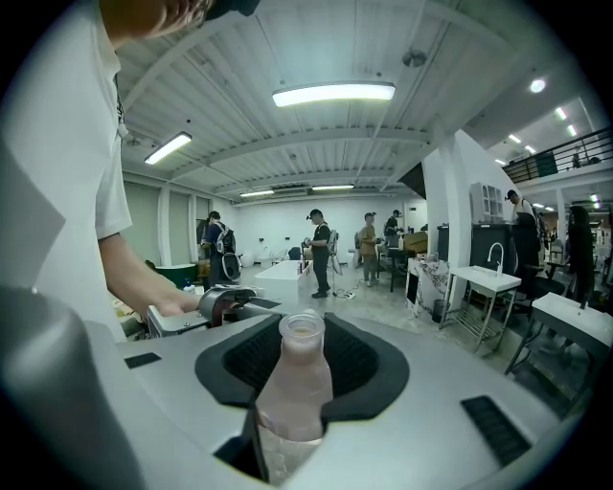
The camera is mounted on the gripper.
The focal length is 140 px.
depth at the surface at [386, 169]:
135 in
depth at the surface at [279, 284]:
86 in
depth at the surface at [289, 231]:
210 in
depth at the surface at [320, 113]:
66 in
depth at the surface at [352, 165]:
132 in
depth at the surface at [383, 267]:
159 in
